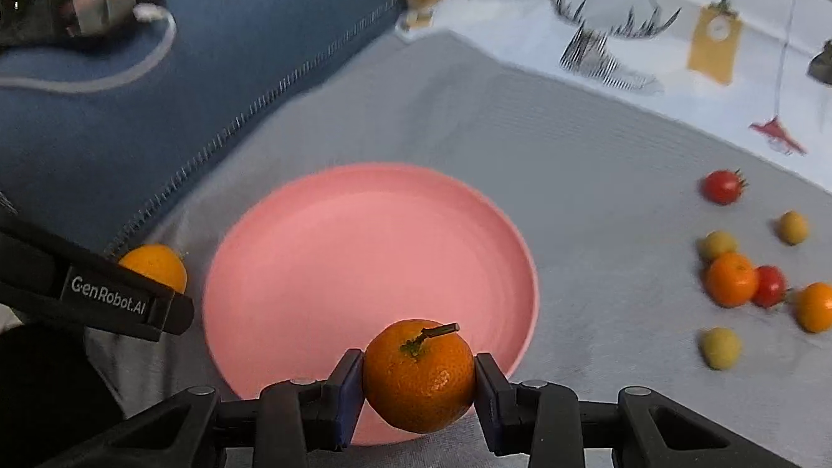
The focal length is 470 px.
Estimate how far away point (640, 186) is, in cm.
36.0
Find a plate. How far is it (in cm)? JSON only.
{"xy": [363, 235], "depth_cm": 31.3}
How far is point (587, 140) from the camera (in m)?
0.396
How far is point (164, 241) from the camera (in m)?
0.287
